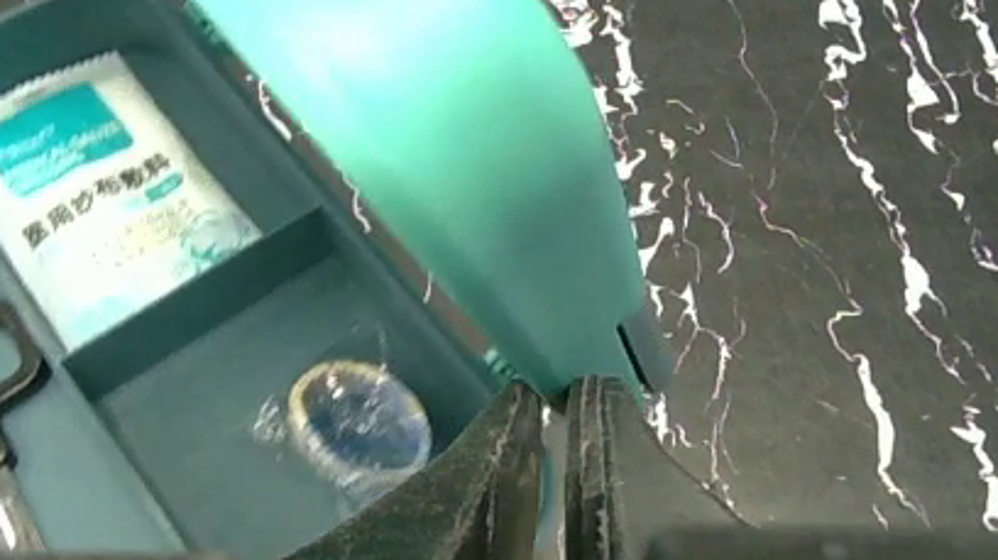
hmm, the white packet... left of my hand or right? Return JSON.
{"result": "left"}
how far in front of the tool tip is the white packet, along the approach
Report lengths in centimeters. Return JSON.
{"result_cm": 11.8}
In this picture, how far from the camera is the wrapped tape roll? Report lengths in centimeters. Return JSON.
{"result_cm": 24.1}
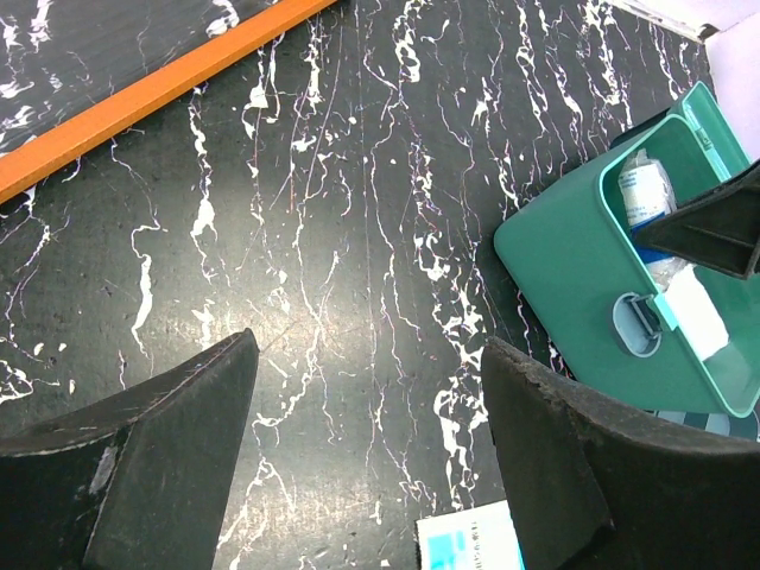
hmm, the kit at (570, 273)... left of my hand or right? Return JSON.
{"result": "right"}
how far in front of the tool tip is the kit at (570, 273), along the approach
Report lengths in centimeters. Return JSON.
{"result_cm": 16.9}
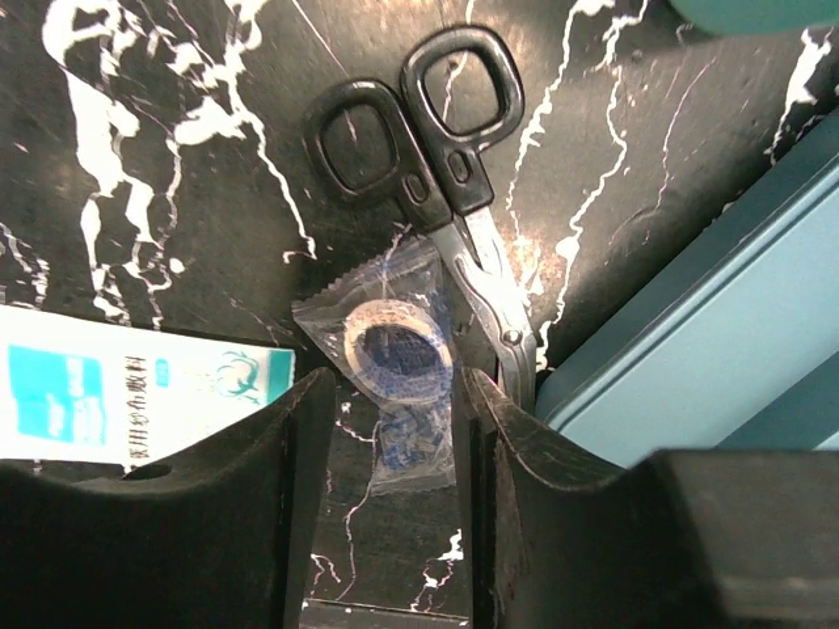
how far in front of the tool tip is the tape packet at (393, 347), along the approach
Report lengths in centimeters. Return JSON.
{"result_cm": 0.9}
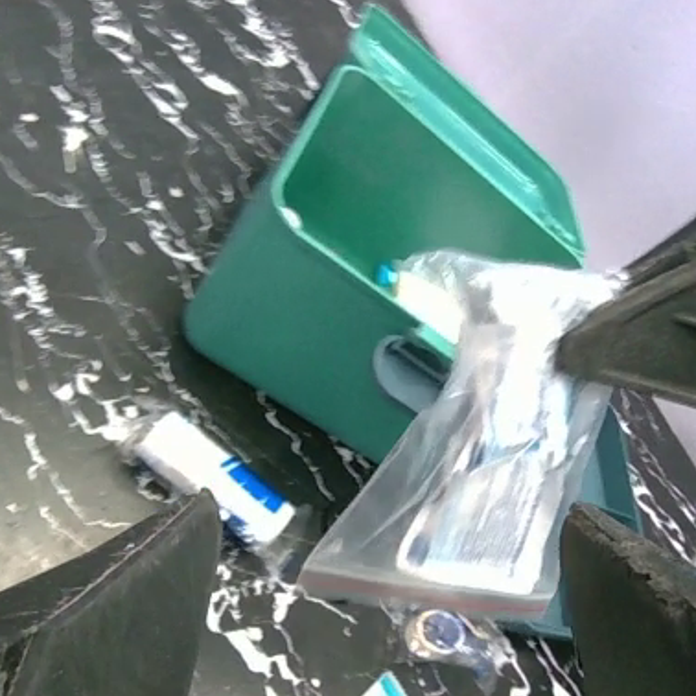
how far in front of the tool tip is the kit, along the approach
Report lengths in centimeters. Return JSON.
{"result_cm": 35.0}
